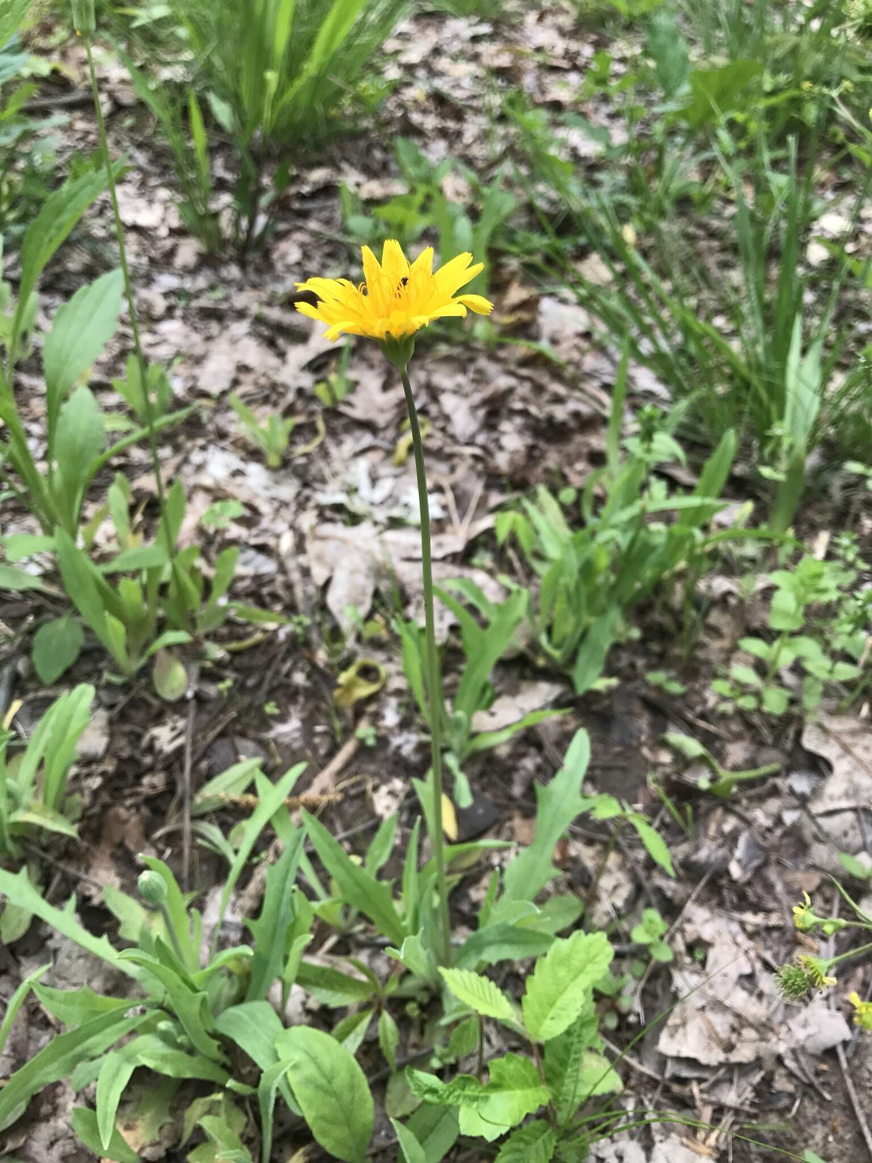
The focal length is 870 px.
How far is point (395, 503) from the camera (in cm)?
36.9
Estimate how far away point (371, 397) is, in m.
0.41
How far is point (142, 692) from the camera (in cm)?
29.5
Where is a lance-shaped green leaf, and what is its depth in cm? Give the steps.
Position in the image: (78, 338)
Edges: (50, 448), (110, 271)
Apparent size = √((110 − 50)² + (448 − 271)²) = 187 px
Real size ≈ 6.3 cm
Distance = focal length × real size / apparent size = 870 × 6.3 / 187 = 29.3 cm
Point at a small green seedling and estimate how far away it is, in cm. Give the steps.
Position in the image: (715, 766)
Edges: (663, 740), (772, 774)
Apparent size = √((772 − 663)² + (774 − 740)²) = 114 px
Real size ≈ 3.7 cm
Distance = focal length × real size / apparent size = 870 × 3.7 / 114 = 28.2 cm
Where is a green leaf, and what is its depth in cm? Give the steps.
Position in the image: (55, 228)
Edges: (15, 335), (101, 165)
Apparent size = √((101 − 15)² + (335 − 165)²) = 191 px
Real size ≈ 5.9 cm
Distance = focal length × real size / apparent size = 870 × 5.9 / 191 = 26.9 cm
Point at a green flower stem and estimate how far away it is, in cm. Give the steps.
Position in the image: (431, 678)
Edges: (403, 367), (450, 962)
Apparent size = √((450 − 403)² + (962 − 367)²) = 597 px
Real size ≈ 13.3 cm
Distance = focal length × real size / apparent size = 870 × 13.3 / 597 = 19.4 cm
